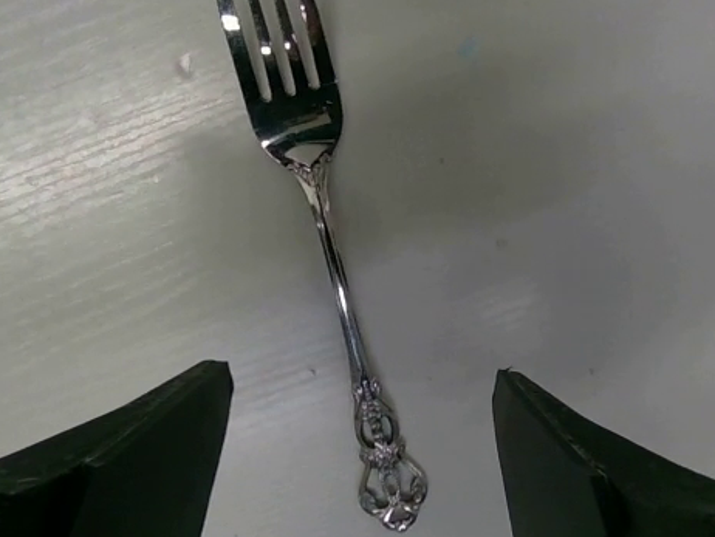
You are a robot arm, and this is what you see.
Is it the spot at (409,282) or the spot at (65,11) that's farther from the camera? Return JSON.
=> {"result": "spot at (409,282)"}
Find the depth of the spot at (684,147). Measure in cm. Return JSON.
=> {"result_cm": 19.3}
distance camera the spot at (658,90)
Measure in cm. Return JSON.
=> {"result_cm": 18.6}
